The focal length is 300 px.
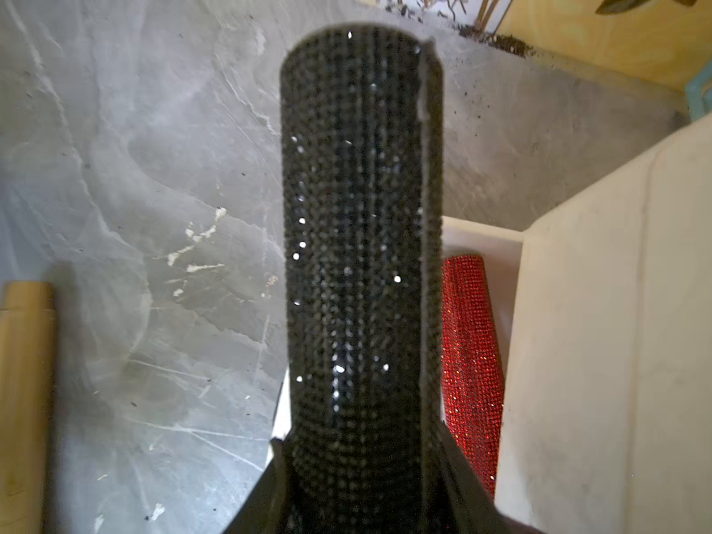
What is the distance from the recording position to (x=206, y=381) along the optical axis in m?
0.24

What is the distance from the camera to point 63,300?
0.816 ft

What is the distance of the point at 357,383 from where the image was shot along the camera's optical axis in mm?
64

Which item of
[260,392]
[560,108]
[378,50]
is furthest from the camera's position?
[560,108]

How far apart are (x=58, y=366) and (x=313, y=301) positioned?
0.29 m

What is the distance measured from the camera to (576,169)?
0.840 ft

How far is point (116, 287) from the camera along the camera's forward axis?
24.9 centimetres

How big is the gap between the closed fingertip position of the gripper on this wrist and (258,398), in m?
0.17

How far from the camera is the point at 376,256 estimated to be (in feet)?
0.21

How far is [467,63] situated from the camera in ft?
0.90

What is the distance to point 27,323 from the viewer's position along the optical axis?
0.22 m

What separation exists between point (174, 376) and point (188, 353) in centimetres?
1.9

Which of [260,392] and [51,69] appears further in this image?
[51,69]

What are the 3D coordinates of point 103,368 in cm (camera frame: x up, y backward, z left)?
(-7.4, -24.0, 19.9)

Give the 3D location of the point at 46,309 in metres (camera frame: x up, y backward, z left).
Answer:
(-0.030, -0.231, 0.234)

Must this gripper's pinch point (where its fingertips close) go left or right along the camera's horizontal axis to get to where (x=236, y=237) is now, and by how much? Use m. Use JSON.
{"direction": "left", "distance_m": 0.101}

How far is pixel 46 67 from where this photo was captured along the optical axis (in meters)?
0.28

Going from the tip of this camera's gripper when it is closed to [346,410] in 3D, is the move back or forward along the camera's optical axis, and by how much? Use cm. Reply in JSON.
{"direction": "back", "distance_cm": 3.1}

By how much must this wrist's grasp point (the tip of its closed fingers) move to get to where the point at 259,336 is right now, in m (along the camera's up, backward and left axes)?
(-0.001, -0.146, 0.079)

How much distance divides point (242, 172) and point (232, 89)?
0.251 feet

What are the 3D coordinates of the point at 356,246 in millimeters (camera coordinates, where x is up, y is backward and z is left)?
(4, -63, 0)

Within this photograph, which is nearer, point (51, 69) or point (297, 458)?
point (297, 458)

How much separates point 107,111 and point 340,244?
328 mm

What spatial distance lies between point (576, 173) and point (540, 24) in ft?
0.43

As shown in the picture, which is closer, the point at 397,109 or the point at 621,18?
the point at 397,109

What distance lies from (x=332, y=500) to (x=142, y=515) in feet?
0.83

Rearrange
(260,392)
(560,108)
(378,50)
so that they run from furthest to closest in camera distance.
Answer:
(560,108) → (260,392) → (378,50)
